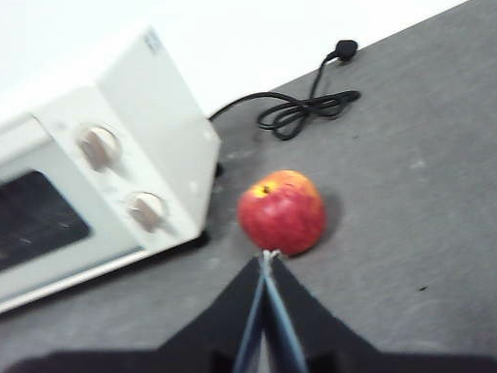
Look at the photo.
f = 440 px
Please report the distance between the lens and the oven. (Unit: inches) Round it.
about 16 inches
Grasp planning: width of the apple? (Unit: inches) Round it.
about 3 inches
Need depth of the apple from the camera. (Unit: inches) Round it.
about 14 inches
